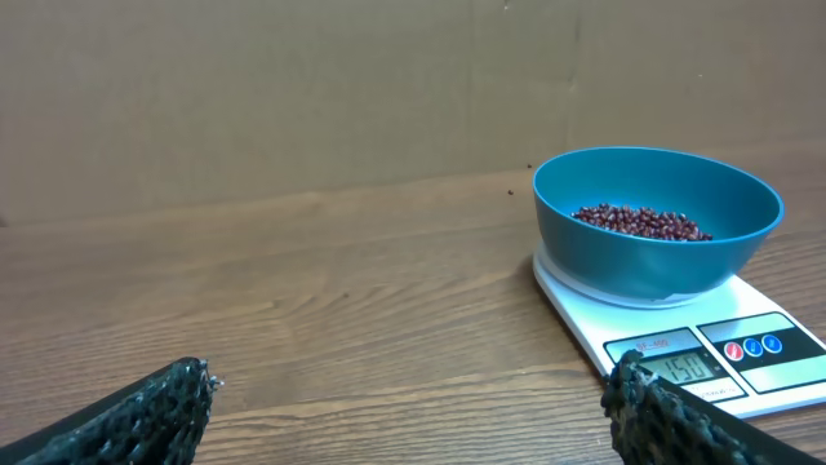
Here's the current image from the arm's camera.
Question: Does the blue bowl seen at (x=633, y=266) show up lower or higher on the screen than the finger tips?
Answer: Higher.

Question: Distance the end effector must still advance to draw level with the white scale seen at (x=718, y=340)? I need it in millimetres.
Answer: About 157 mm.

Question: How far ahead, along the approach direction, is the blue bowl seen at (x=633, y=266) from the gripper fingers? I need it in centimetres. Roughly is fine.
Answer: About 17 cm.

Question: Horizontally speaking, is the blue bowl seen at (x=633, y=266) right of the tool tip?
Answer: Yes.

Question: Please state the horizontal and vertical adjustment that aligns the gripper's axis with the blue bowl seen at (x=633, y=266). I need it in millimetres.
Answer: Right: 143 mm and down: 67 mm.

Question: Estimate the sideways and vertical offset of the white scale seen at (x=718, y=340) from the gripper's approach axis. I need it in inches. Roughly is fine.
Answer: Right: 8 in and down: 5 in.

